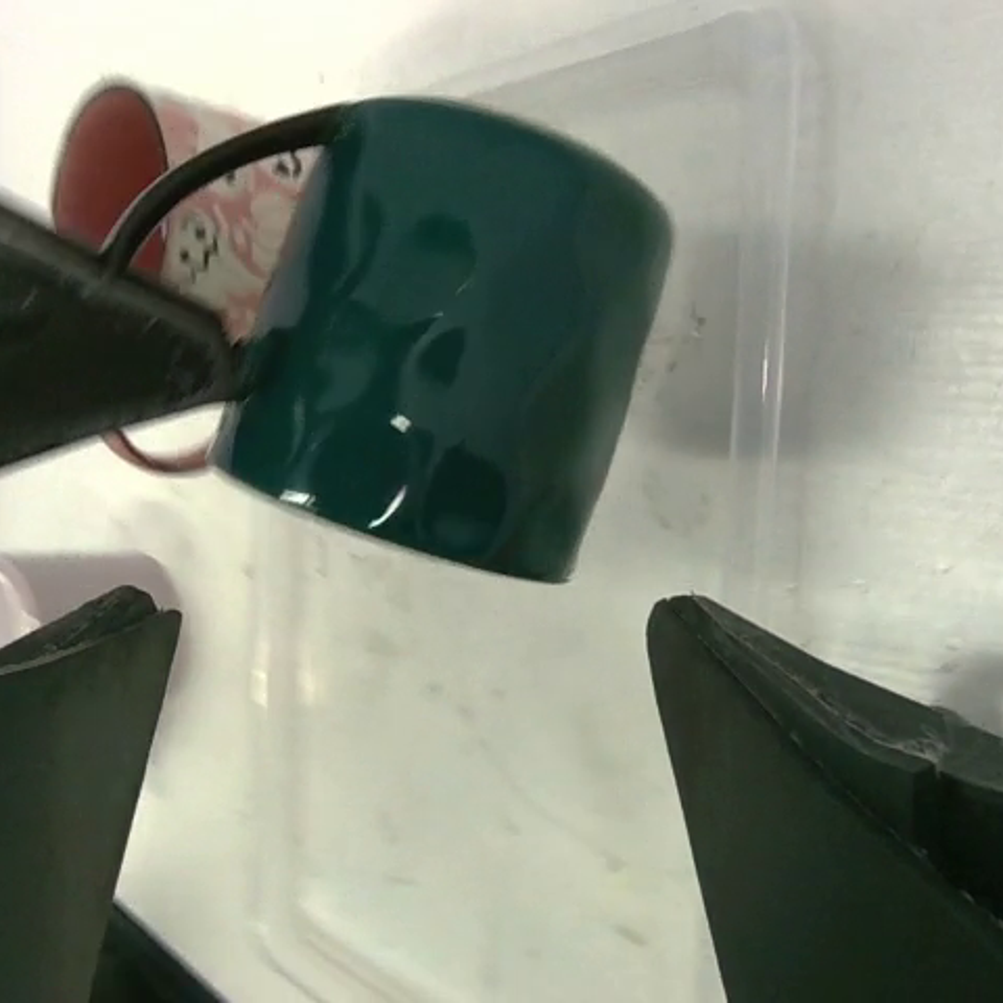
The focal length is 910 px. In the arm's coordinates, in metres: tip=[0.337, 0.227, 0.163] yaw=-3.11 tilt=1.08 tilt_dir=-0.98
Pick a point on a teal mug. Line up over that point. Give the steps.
Teal mug: pixel (439, 354)
Spot straight below the gripper: (790, 555)
Gap right in the picture: about -0.010 m
Gap up in the picture: about 0.045 m
Picture right, in the arm's axes = (cos(yaw), sin(yaw)) = (cos(-3.11), sin(-3.11)) = (-1.000, -0.032)
Picture up, in the arm's axes = (-sin(yaw), cos(yaw)) = (0.032, -1.000)
Move = gap right * picture right + gap up * picture up = -0.010 * (-1.000, -0.032) + 0.045 * (0.032, -1.000) = (0.011, -0.045) m
Target = tip + move = (0.337, 0.227) + (0.011, -0.045) = (0.348, 0.182) m
Length of the move = sqrt(0.011^2 + (-0.045)^2) = 0.046 m
Lined up before the move (within 0.02 m)? 0.046 >= 0.02, so no
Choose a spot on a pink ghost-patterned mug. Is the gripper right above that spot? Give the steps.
Pink ghost-patterned mug: pixel (138, 130)
Spot straight below the gripper: (790, 555)
Gap right in the picture: about -0.172 m
Gap up in the picture: about 0.136 m
Picture right, in the arm's axes = (cos(yaw), sin(yaw)) = (cos(-3.11), sin(-3.11)) = (-1.000, -0.032)
Picture up, in the arm's axes = (-sin(yaw), cos(yaw)) = (0.032, -1.000)
Move = gap right * picture right + gap up * picture up = -0.172 * (-1.000, -0.032) + 0.136 * (0.032, -1.000) = (0.176, -0.130) m
Target = tip + move = (0.337, 0.227) + (0.176, -0.130) = (0.513, 0.097) m
Length of the move = sqrt(0.176^2 + (-0.130)^2) = 0.219 m
Lined up (within 0.02 m)? 0.219 >= 0.02, so no
